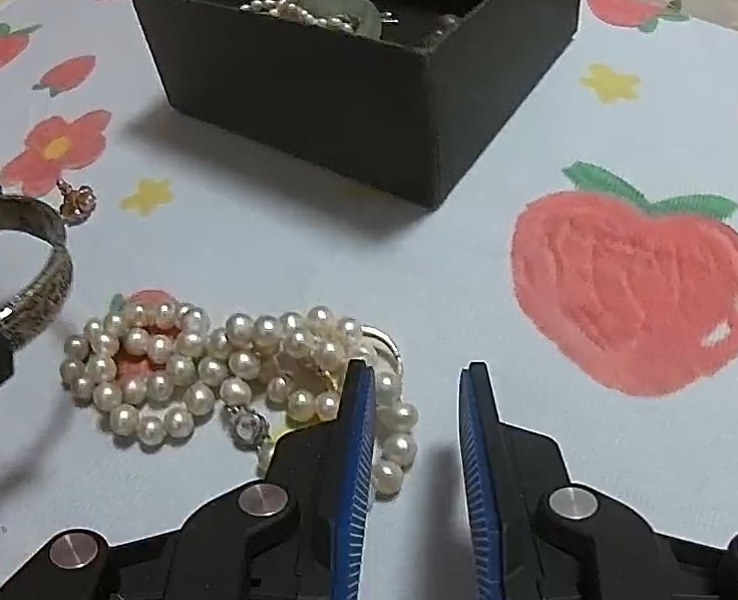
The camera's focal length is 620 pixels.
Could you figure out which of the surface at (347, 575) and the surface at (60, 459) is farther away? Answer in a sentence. My answer is the surface at (60, 459).
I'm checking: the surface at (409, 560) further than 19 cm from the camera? no
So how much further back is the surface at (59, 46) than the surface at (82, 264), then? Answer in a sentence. The surface at (59, 46) is 10.6 cm farther back.
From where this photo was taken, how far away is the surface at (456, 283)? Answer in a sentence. Its depth is about 16.9 cm.
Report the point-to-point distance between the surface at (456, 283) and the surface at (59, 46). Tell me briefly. Just about 27.3 cm.
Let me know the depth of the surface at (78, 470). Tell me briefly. 14.6 cm.
